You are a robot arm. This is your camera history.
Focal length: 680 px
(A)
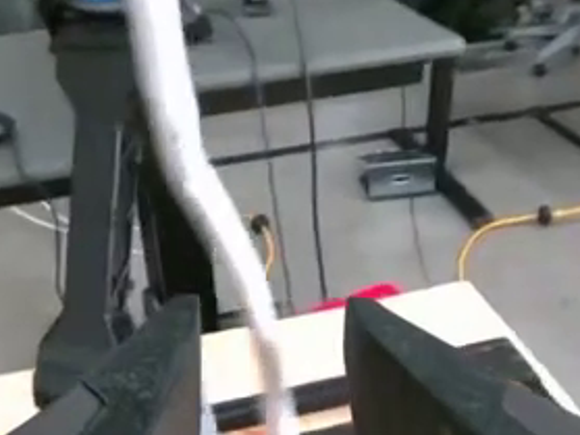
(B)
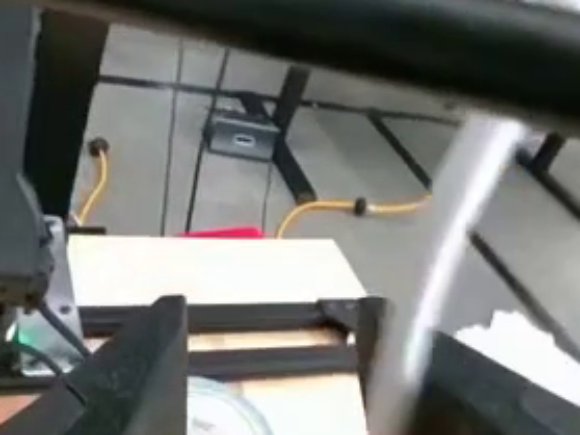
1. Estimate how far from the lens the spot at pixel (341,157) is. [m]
2.77
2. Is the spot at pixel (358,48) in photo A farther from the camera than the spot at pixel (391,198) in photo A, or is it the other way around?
spot at pixel (391,198) in photo A
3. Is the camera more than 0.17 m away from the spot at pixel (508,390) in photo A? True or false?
False
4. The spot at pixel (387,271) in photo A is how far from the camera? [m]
2.13
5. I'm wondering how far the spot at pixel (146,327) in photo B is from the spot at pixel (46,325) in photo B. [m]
0.48
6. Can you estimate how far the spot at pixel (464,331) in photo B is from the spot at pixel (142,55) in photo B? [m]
1.78
